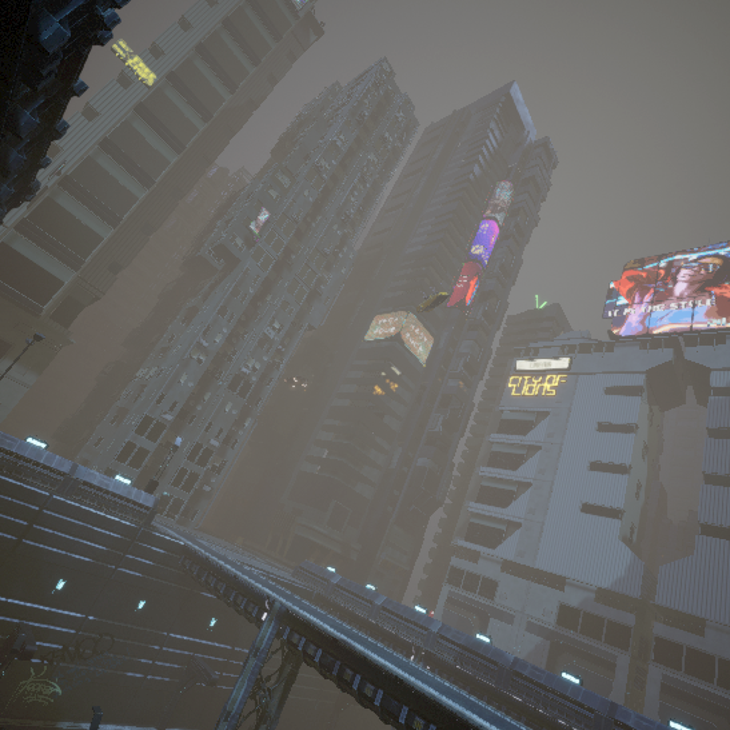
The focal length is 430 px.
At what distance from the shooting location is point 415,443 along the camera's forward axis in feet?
231

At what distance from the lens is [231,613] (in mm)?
34522

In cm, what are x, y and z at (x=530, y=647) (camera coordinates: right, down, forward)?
(1966, 3362, 4789)

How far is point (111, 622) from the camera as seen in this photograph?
2876 cm

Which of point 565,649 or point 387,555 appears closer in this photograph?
point 565,649

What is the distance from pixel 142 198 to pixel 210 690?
47292 millimetres

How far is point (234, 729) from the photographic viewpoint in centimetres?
2027

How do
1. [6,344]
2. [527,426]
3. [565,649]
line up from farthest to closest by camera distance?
[527,426] > [565,649] > [6,344]

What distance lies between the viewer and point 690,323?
5901 cm

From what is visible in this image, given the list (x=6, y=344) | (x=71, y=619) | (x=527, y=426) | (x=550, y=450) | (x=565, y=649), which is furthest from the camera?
(x=527, y=426)

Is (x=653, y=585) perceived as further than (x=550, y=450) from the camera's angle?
No

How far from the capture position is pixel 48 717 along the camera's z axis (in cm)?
2629

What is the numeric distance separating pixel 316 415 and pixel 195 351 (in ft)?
90.6

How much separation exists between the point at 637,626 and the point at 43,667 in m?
53.6

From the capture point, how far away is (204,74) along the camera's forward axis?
2120 inches

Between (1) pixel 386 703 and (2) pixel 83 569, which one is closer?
(1) pixel 386 703

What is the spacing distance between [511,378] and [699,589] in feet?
128

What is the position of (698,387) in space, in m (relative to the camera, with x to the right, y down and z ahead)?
(48.28, 3.39, 59.56)

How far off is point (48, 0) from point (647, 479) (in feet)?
239

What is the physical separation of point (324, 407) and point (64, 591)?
157 feet

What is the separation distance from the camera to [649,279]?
2665 inches

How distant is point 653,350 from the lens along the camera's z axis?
60356mm

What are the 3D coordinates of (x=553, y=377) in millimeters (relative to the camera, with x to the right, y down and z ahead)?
(30667, 2108, 68090)
